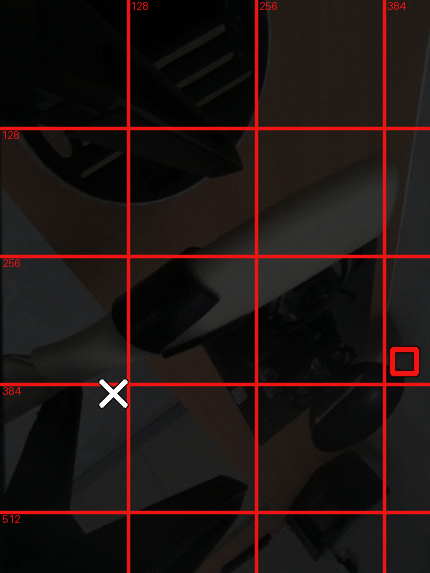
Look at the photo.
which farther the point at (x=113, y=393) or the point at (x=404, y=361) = point at (x=113, y=393)
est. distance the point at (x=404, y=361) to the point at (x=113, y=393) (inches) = 50.6
